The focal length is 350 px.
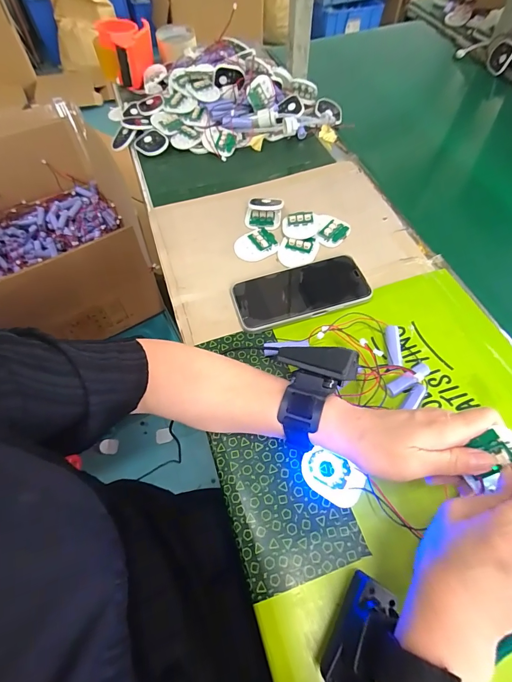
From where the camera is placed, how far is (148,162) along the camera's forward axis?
601 millimetres

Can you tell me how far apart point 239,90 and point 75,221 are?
0.44 metres

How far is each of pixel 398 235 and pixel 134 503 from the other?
474 mm

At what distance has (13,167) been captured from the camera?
75.0cm

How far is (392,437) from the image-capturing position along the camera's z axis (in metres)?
0.26

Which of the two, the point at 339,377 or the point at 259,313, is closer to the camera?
the point at 339,377

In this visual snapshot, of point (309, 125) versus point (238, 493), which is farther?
point (309, 125)

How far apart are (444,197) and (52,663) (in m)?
1.19

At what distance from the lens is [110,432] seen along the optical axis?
1124 millimetres

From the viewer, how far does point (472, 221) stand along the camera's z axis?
95.6cm

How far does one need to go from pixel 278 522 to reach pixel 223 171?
1.711 ft

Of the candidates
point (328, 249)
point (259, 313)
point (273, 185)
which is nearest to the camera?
point (259, 313)

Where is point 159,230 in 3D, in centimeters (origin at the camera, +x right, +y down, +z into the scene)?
(-14.0, -16.0, 51.0)

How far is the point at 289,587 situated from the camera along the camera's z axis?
0.937ft

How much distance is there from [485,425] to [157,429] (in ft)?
3.33

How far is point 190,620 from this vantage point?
1.138 feet

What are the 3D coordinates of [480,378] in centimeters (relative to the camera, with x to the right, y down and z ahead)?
(23.7, 3.9, 37.3)

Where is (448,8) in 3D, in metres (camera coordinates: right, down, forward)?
(0.476, -0.821, 0.871)

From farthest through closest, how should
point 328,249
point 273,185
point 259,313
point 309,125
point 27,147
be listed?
point 27,147, point 309,125, point 273,185, point 328,249, point 259,313

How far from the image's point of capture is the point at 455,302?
0.43 m

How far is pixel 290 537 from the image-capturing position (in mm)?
304

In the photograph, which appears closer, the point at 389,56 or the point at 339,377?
the point at 339,377

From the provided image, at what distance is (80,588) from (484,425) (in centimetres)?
28.4
